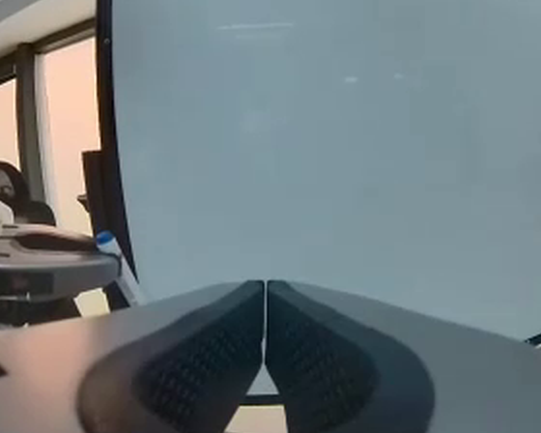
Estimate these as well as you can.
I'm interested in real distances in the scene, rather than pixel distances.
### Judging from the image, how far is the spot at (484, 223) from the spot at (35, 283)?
426 millimetres

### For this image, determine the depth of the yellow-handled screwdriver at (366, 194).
I can't answer that: there isn't a yellow-handled screwdriver in the photo.

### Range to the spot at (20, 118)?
1203 millimetres

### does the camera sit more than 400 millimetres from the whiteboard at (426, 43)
no

